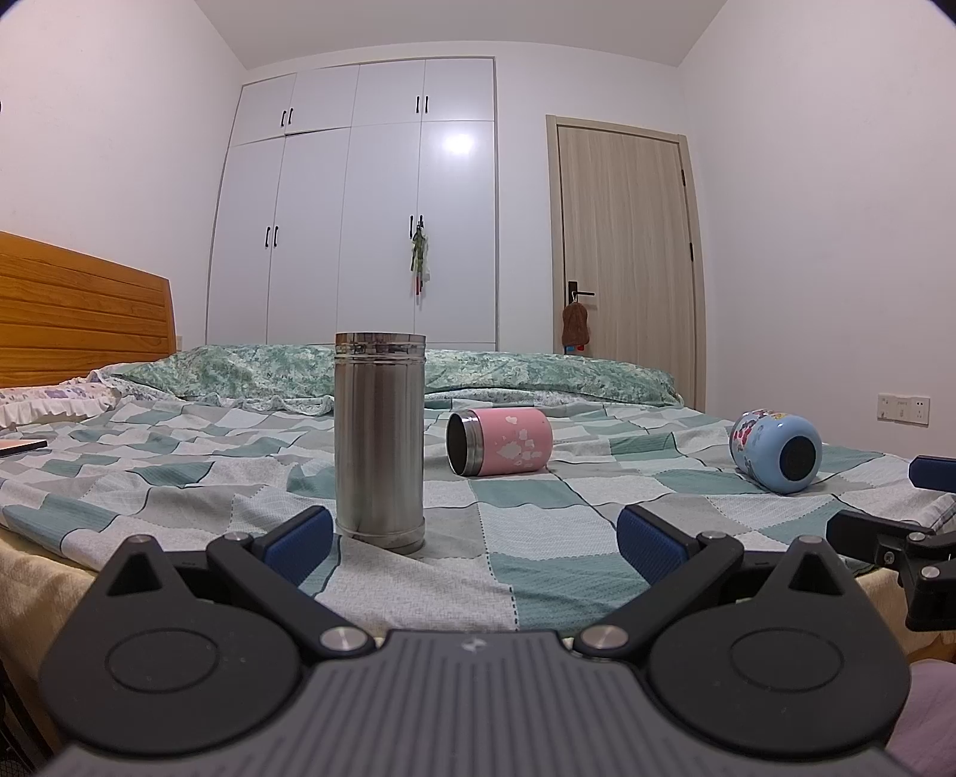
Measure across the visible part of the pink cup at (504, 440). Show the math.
Physical size ≈ 12.9 cm
Edge pixels: (446, 445), (552, 437)
Size in the image = √((552 - 446)² + (445 - 437)²) = 106 px
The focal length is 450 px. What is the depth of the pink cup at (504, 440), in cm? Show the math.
Distance from the camera = focal length × physical size / size in the image = 450 × 12.9 / 106 = 54.8 cm
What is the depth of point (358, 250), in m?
2.270
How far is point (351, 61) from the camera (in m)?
2.180
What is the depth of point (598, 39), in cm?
209.4
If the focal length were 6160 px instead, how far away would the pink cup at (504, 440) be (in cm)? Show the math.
Distance from the camera = focal length × physical size / size in the image = 6160 × 12.9 / 106 = 749.7 cm
